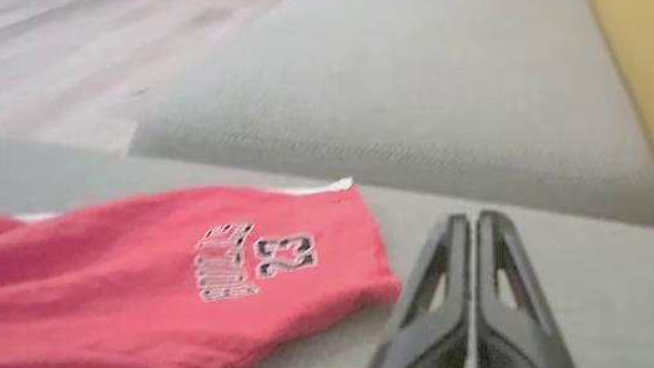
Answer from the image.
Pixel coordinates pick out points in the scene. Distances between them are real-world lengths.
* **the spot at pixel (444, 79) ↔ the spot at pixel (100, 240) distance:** 45.2 cm
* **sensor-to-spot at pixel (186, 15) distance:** 211.2 cm
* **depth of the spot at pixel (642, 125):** 72.6 cm
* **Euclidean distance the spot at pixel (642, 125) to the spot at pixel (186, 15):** 168.1 cm
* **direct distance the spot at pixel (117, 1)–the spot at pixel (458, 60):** 174.4 cm
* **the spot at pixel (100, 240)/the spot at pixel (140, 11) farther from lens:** the spot at pixel (140, 11)
